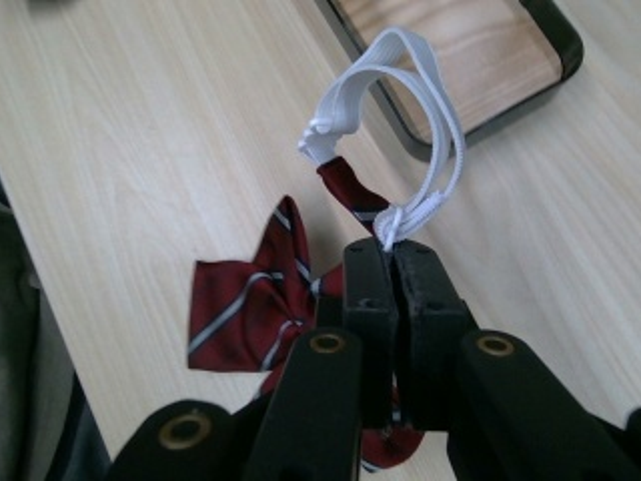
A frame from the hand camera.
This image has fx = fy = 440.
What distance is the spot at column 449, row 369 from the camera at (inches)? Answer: 3.0in.
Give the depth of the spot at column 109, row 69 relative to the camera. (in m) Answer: 0.282m.
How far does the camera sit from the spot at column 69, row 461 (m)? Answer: 0.365m.
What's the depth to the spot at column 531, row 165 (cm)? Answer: 23.6cm.
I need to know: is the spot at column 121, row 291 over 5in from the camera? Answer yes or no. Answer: Yes.
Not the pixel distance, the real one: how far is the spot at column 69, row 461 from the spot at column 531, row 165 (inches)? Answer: 16.3in.
